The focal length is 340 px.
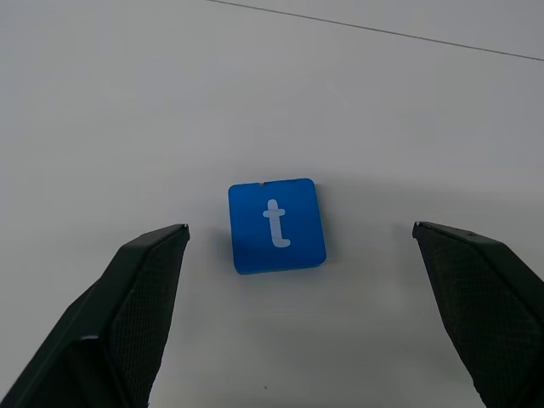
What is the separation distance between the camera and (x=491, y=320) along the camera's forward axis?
6.7 cm

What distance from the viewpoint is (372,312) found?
11.2cm

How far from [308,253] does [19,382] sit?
3.20 inches

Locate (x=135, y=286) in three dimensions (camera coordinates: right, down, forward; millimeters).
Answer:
(-25, 16, 65)

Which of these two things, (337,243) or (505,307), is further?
(337,243)

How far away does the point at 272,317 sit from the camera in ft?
0.369

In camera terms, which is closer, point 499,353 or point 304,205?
point 499,353

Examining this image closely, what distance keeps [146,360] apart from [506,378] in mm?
71

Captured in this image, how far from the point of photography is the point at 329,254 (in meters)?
0.122

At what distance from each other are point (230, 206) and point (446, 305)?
0.234 feet

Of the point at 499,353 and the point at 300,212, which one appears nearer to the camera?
the point at 499,353

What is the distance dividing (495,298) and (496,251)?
12 millimetres

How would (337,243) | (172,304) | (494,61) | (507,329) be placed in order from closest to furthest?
(507,329) → (172,304) → (337,243) → (494,61)

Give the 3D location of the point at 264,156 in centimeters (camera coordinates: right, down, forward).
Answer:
(-0.1, -1.9, 13.8)

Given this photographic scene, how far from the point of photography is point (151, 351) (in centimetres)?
7.1

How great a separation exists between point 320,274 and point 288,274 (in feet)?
0.037

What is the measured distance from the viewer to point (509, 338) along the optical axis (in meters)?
0.062

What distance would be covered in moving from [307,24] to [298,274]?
0.427ft

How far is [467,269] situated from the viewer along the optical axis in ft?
0.247

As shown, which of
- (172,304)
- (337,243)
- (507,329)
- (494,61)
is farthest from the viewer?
(494,61)

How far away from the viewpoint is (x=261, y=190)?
4.69 inches

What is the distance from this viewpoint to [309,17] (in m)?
0.174

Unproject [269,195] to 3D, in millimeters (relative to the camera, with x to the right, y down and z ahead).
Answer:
(1, -3, 119)
